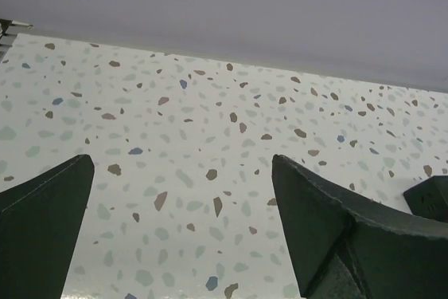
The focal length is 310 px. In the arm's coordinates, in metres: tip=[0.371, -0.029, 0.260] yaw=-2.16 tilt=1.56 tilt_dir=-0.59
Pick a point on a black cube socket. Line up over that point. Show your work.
Black cube socket: at (427, 197)
Going straight down, the gripper lands at: (151, 283)
Error right in the picture ≈ 0.364 m
Error up in the picture ≈ 0.105 m
Picture right, in the arm's axes = (cos(yaw), sin(yaw)) = (cos(-2.16), sin(-2.16)) = (-0.556, -0.831)
Picture up, in the arm's axes = (-sin(yaw), cos(yaw)) = (0.831, -0.556)
Move = error right · picture right + error up · picture up = 0.364 · (-0.556, -0.831) + 0.105 · (0.831, -0.556) = (-0.115, -0.361) m
Goal = tip + move = (0.371, -0.029) + (-0.115, -0.361) = (0.256, -0.390) m
Distance to move = √((-0.115)² + (-0.361)²) = 0.379 m
Lined up already (within 0.02 m)? 0.379 ≥ 0.02, so no
